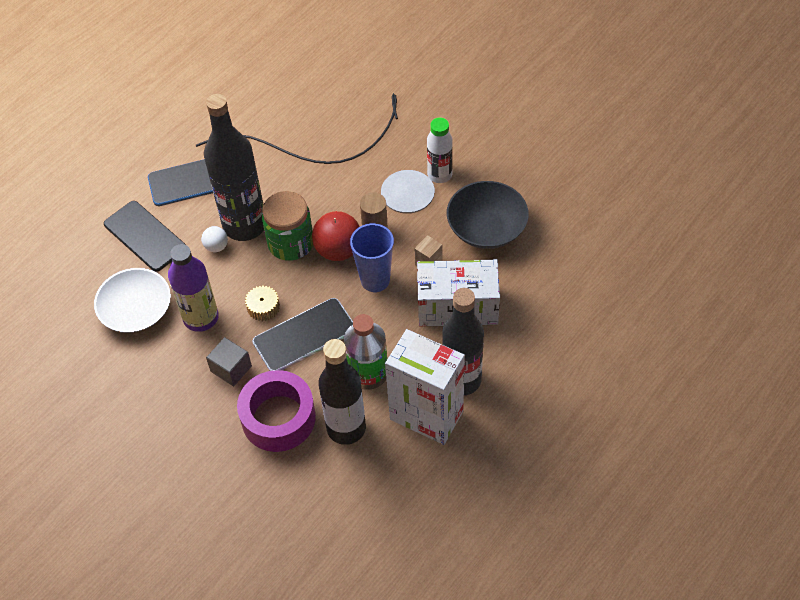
Let me know whether the bottle near (x=341, y=396) is farther from the camera than 3.2 ft. -> yep
Can you tell how far the phone near (x=179, y=183) is from the camera (feet)? -> 6.9 ft
Pixel (x=398, y=302) is how far from the camera (feet)? -> 6.4 ft
Does pixel (x=402, y=507) appear deeper in the image than pixel (x=31, y=206)? -> nope
